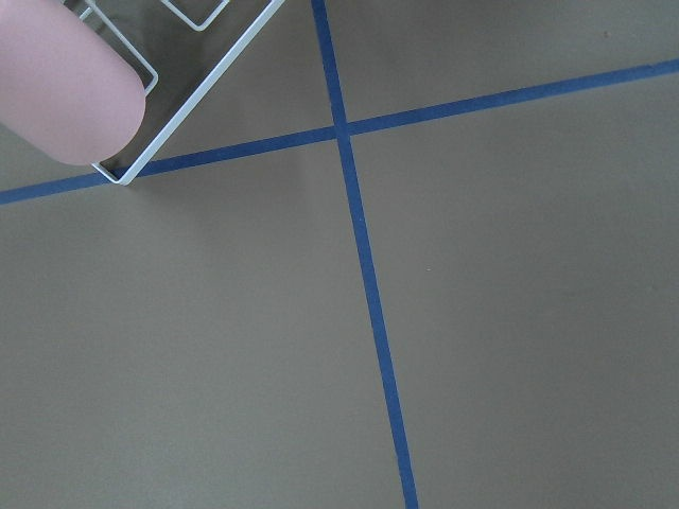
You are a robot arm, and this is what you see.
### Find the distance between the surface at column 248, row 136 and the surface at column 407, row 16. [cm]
14.9 cm

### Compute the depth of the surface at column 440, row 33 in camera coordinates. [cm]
36.9 cm

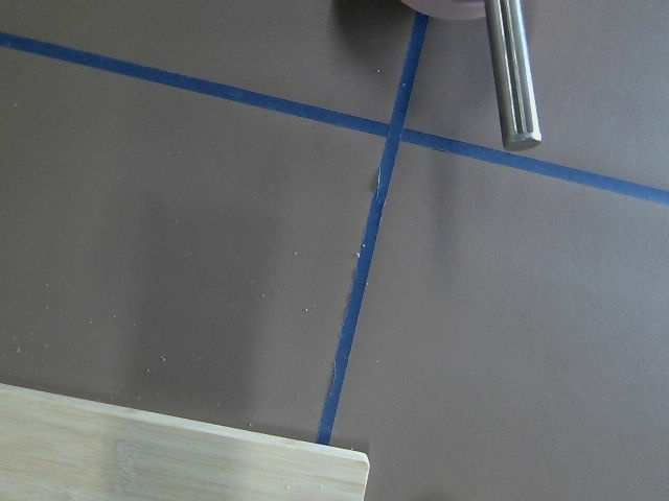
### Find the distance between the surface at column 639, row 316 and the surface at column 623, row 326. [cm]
1.4 cm

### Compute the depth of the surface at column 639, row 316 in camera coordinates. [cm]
36.8 cm

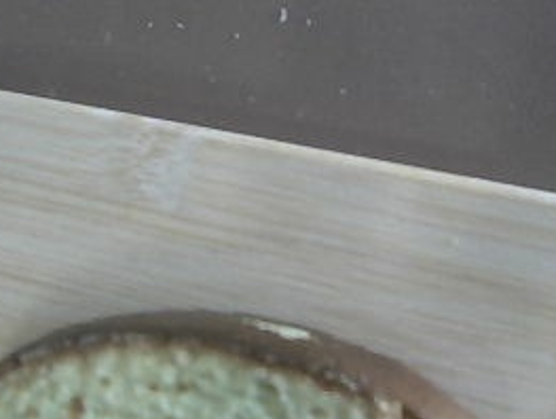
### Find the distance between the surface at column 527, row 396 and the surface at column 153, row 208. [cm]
7.9 cm

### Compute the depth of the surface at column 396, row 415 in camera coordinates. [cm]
16.0 cm

